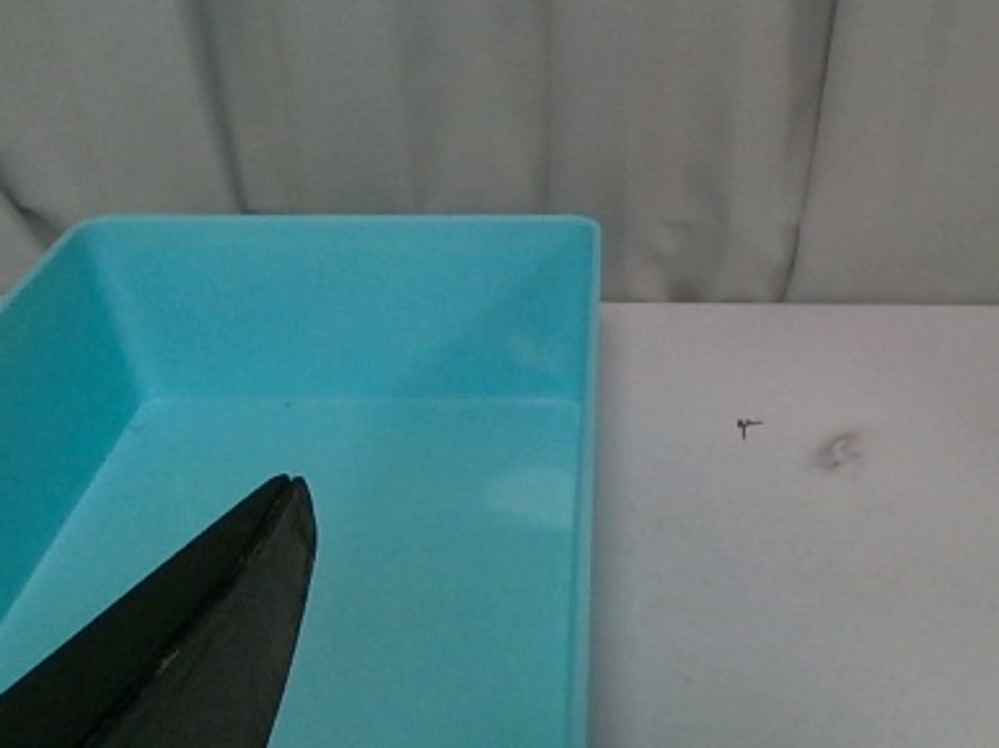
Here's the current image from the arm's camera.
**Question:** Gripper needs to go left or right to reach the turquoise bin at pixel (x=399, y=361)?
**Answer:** Left.

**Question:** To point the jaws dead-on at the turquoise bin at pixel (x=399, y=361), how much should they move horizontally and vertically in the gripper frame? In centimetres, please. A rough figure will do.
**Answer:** 12 cm to the left; 23 cm down.

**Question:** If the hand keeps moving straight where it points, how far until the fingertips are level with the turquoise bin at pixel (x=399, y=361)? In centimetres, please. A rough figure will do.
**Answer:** 34 cm.

